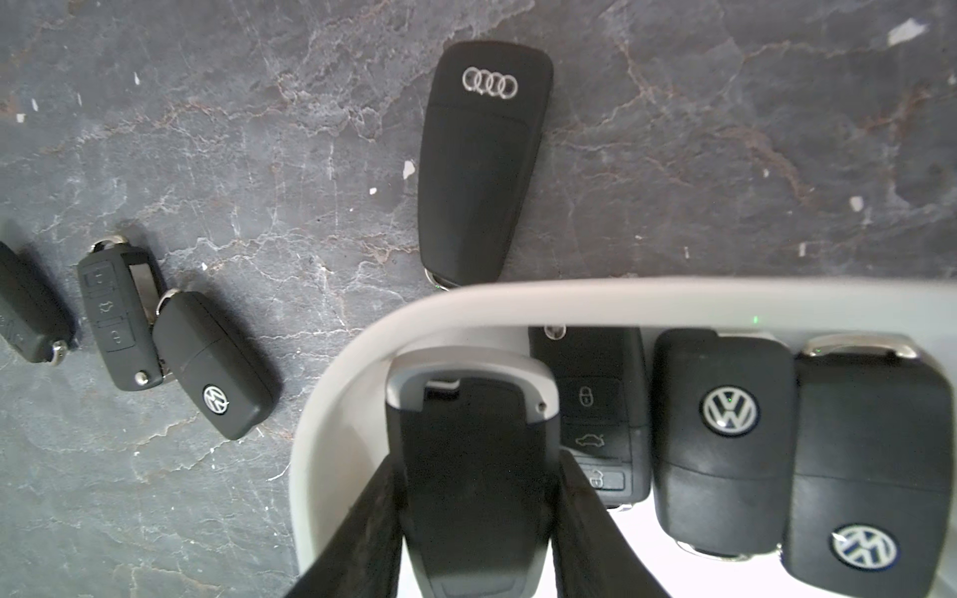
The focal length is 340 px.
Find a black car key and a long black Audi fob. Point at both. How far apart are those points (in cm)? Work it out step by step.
Black car key: at (221, 372), depth ≈ 14.1 cm
Long black Audi fob: at (493, 77), depth ≈ 9.1 cm
Offset across the image ≈ 14.3 cm
Depth offset = 14.1 - 9.1 = 5.0 cm
Total distance = sqrt(offset across the image^2 + depth offset^2) = sqrt(14.3^2 + 5.0^2) = 15.1 cm
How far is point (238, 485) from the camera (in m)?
0.175
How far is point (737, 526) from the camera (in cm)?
9.3
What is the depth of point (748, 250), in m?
0.099
